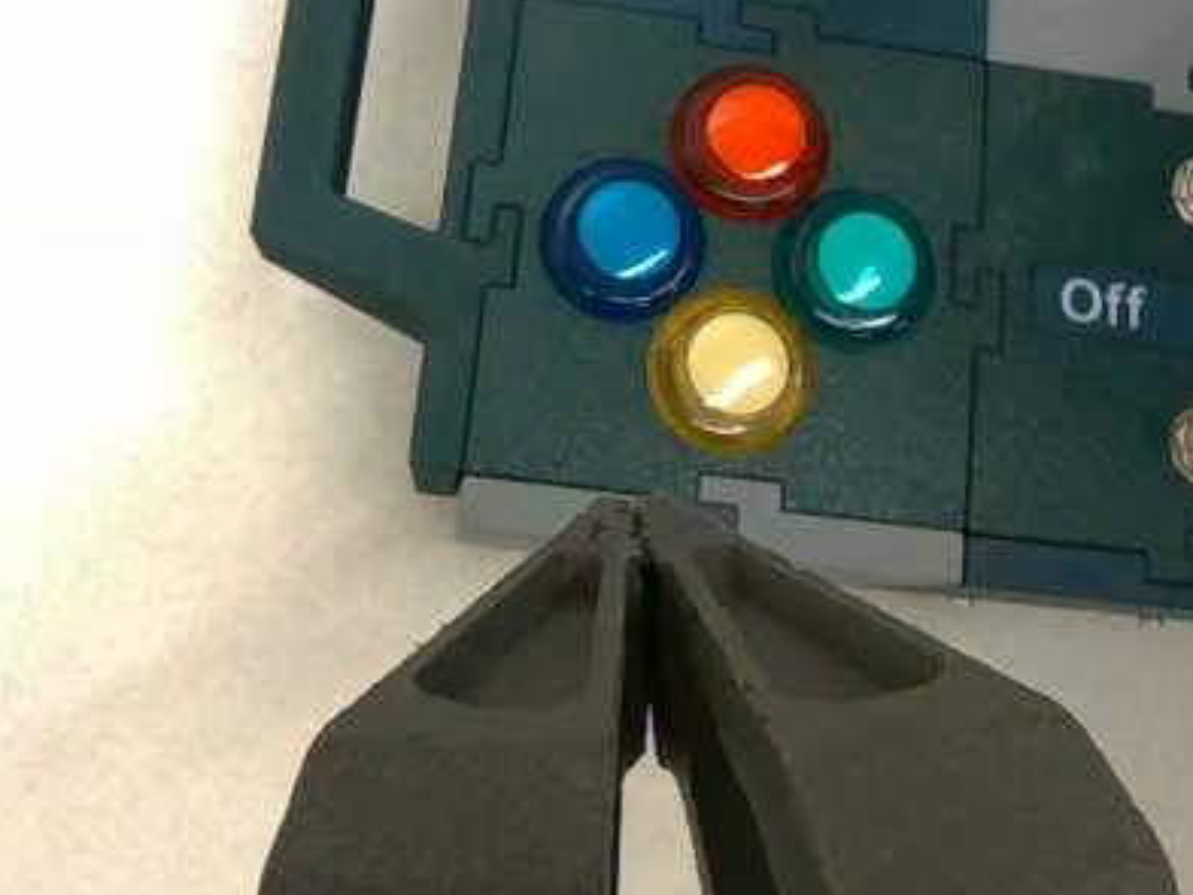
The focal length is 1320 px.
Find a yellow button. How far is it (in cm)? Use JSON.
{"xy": [727, 347], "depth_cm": 25.2}
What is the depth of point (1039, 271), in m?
0.269
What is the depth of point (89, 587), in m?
0.323
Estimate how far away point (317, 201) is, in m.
0.259
